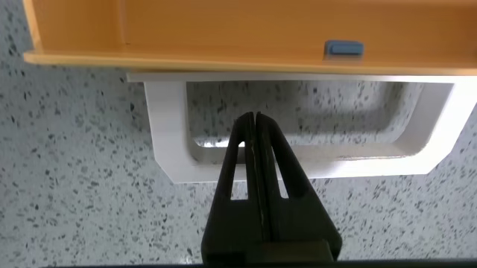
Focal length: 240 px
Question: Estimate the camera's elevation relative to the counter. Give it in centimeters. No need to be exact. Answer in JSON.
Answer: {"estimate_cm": 13}

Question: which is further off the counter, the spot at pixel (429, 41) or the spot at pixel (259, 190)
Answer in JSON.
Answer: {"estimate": "spot at pixel (259, 190)"}

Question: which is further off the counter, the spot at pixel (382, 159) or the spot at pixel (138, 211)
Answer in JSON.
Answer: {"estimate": "spot at pixel (382, 159)"}

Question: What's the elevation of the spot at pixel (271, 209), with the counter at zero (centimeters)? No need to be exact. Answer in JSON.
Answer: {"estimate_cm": 7}

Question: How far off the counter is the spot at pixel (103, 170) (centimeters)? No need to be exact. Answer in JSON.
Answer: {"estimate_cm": 0}

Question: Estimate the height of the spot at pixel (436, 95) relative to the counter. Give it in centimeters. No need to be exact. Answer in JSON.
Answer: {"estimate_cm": 3}

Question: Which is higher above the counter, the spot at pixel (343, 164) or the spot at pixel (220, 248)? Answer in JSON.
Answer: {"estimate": "spot at pixel (220, 248)"}

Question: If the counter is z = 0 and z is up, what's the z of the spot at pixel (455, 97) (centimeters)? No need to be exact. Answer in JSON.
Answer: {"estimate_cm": 4}

